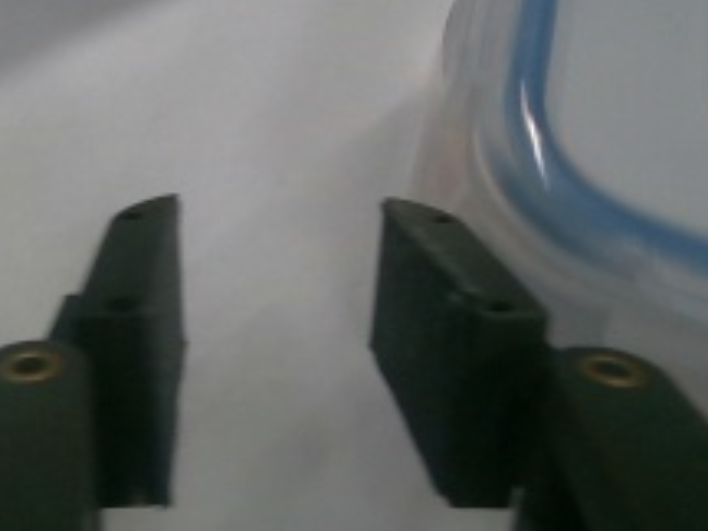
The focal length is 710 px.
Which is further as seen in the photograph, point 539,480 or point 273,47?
point 273,47

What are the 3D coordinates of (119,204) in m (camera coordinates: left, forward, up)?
(0.048, 0.140, 0.012)

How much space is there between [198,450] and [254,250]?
43 mm

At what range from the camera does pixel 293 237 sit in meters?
0.148

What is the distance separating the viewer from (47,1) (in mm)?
161

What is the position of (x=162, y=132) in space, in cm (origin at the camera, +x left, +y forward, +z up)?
(4.2, 15.2, 2.9)

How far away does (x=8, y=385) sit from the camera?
6.7 cm

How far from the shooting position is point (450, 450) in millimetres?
84

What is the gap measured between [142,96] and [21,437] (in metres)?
0.111

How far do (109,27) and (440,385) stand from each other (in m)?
0.125

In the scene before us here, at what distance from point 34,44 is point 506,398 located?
0.434ft

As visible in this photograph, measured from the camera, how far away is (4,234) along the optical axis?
129 millimetres

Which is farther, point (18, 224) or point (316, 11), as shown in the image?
point (316, 11)

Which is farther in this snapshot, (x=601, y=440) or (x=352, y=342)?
(x=352, y=342)

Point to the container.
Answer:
(686, 113)

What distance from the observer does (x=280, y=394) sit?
0.130 meters

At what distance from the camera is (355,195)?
0.159m

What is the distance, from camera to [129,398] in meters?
0.077
